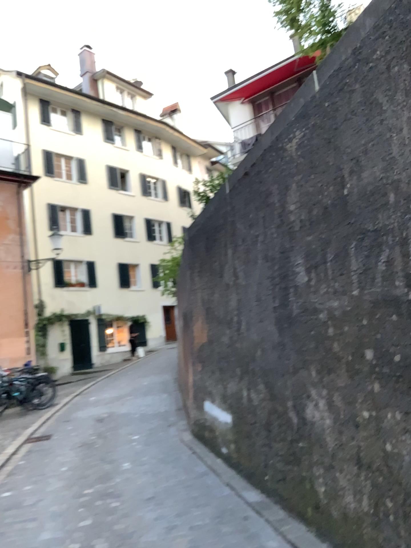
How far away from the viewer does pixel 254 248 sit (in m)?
3.94

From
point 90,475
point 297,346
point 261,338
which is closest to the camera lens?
point 297,346

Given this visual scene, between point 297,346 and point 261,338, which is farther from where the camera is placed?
point 261,338

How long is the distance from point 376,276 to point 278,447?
1.68 m

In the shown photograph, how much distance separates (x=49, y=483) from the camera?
15.2 ft

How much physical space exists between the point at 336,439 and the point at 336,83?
213 centimetres

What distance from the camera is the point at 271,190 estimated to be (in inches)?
145

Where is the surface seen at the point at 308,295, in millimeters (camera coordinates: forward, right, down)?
(3078, 693, 183)

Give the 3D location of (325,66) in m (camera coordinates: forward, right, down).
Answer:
(2.94, 0.77, -1.29)

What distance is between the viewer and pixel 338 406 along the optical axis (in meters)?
2.69

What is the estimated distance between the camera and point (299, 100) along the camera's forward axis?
10.6 feet

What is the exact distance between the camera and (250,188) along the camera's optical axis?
13.5 feet

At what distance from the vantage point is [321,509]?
2826 mm

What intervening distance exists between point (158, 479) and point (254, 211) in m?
2.71

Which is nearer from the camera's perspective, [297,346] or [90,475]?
[297,346]

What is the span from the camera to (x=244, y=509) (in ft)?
11.8

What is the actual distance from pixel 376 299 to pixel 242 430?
7.36ft

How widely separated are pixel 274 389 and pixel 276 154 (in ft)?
6.01

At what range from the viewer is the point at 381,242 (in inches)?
93.7

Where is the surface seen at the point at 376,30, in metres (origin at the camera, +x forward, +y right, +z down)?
(2.42, 0.91, -1.25)

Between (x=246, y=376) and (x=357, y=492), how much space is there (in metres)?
1.65

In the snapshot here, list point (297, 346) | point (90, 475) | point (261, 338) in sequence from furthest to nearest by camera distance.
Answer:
point (90, 475), point (261, 338), point (297, 346)
